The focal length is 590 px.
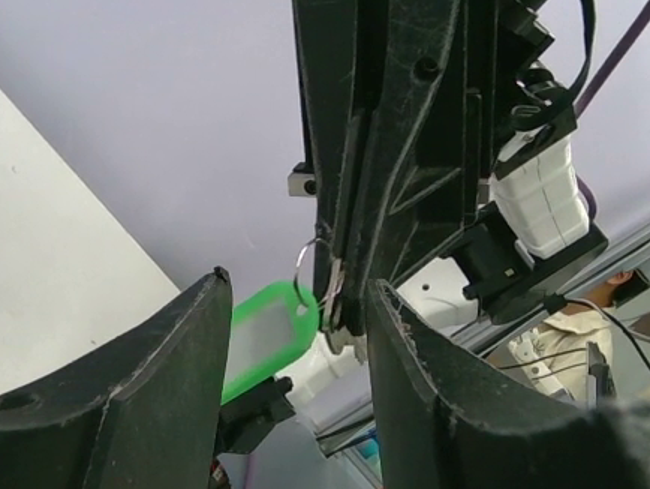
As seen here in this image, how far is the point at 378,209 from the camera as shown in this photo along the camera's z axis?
16.6 centimetres

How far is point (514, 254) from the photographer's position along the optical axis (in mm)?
531

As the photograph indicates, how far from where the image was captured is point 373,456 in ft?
3.461

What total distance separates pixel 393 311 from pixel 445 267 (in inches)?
17.39

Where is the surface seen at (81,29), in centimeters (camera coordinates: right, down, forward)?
(-31.0, -27.3, 72.9)

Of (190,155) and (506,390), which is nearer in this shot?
(506,390)

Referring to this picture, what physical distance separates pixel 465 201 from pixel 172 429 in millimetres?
149

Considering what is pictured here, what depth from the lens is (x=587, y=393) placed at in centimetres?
69.9

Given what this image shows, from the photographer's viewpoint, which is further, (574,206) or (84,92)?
(84,92)

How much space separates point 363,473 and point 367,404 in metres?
0.161

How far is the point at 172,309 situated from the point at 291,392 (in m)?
0.426

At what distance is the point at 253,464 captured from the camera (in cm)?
71.3

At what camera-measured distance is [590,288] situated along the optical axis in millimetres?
801

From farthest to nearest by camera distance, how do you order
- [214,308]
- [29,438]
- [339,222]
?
[339,222], [214,308], [29,438]

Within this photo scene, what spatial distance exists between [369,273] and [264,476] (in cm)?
62.4

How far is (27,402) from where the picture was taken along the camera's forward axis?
72 millimetres

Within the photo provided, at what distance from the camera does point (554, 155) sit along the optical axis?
1.285 ft

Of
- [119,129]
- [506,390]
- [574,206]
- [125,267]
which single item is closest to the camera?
[506,390]

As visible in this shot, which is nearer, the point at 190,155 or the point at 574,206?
the point at 574,206

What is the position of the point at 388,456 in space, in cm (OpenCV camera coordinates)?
(1.1, 3.6, 10.2)

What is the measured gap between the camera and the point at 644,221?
791 millimetres

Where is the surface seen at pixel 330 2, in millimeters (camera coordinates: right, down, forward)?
(2, -77, 184)

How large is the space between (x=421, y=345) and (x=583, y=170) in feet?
2.510
